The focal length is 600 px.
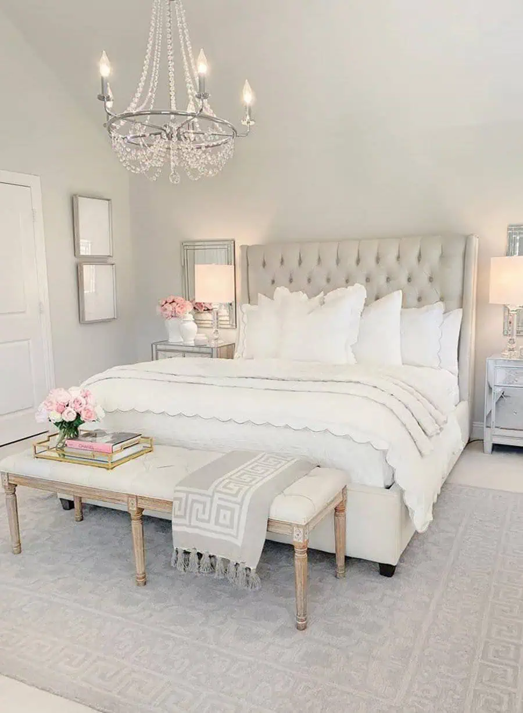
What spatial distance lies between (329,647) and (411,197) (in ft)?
12.0

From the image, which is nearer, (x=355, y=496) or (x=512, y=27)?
(x=355, y=496)

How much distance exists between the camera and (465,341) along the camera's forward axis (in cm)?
452

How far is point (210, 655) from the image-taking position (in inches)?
83.8

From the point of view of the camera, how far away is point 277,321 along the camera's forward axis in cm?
436

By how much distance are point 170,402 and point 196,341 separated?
7.81 ft

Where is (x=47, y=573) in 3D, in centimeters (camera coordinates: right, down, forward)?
(-97, 99, 274)

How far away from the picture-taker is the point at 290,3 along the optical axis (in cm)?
396

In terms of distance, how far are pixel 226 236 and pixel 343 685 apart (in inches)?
173

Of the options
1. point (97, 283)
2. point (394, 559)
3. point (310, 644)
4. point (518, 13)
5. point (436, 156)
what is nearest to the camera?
point (310, 644)

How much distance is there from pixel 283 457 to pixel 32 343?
3263 mm

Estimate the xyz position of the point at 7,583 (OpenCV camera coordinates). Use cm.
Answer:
(-112, 100, 265)

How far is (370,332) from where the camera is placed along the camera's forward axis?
4.30m

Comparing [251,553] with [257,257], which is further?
[257,257]

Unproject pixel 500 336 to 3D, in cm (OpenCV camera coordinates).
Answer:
(185, -16, 466)

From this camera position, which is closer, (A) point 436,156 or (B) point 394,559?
(B) point 394,559

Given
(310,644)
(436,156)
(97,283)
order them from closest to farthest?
(310,644)
(436,156)
(97,283)

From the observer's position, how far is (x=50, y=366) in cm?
538

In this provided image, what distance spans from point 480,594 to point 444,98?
3478mm

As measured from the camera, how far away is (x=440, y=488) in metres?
3.48

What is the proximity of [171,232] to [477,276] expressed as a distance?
9.69 feet

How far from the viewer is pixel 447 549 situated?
9.54 ft

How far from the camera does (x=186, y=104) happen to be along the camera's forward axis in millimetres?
5172
